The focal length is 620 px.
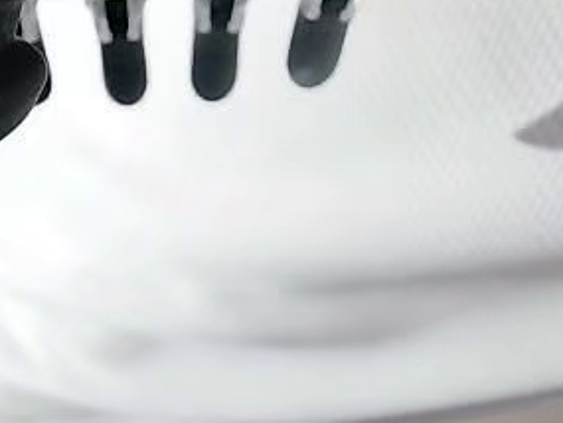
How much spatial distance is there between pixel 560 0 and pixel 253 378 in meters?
0.24

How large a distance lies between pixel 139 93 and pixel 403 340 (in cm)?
21.9

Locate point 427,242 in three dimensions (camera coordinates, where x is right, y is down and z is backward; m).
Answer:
(0.059, 0.013, -0.287)

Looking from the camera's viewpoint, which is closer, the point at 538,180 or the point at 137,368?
the point at 538,180

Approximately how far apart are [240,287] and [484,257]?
10.9cm

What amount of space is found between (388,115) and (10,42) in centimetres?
22.5

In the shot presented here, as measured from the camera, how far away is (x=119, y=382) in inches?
15.56

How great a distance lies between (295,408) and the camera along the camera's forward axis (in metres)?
0.40

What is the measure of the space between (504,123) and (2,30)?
0.756 feet

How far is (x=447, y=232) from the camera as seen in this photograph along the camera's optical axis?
11.13 inches

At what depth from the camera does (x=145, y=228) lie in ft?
1.08

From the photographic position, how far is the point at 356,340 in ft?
1.15

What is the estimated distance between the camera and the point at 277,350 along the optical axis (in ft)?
1.19

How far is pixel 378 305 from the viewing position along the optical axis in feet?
1.06

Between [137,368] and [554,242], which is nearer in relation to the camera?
[554,242]

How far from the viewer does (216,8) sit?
0.15 m

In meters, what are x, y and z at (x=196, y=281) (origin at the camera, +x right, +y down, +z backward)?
(-0.043, 0.036, -0.329)

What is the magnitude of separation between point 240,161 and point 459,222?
0.316 ft

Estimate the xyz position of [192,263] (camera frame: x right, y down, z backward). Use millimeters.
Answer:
(-45, 26, -324)

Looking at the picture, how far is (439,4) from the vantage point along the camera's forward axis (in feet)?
0.86
